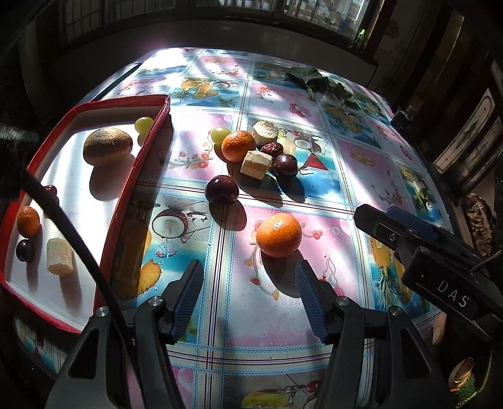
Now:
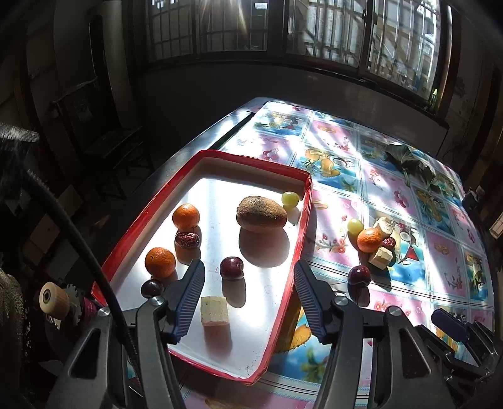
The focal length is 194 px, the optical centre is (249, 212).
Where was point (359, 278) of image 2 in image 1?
[217, 190]
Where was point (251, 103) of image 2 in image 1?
[143, 56]
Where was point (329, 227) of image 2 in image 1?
[190, 144]
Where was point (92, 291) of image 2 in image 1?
out of view
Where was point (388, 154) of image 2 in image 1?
[290, 75]
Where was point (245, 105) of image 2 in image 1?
[136, 59]
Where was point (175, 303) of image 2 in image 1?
on the gripper
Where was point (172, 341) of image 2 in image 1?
on the gripper
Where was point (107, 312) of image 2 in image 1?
on the gripper
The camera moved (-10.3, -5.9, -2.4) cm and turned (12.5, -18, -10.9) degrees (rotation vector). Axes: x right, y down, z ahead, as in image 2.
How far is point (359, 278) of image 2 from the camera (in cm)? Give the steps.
Same point in image 1: (217, 190)
Lens distortion: too large to triangulate
Depth ≈ 19.1 cm
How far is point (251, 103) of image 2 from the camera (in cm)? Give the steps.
Same point in image 1: (143, 56)
Lens distortion: too large to triangulate
Depth ≈ 60.4 cm
